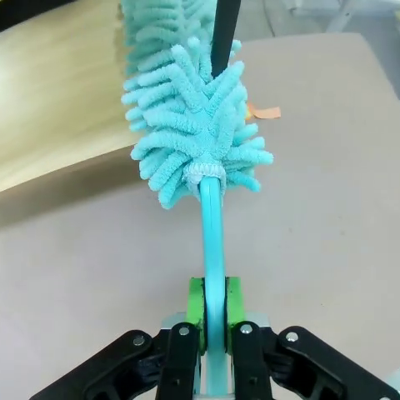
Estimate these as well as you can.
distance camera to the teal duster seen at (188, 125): 14.0 cm
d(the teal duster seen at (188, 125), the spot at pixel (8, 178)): 18.5 cm
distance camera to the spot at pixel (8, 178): 22.7 cm
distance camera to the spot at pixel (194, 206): 39.4 cm
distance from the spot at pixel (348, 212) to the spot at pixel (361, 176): 6.2 cm
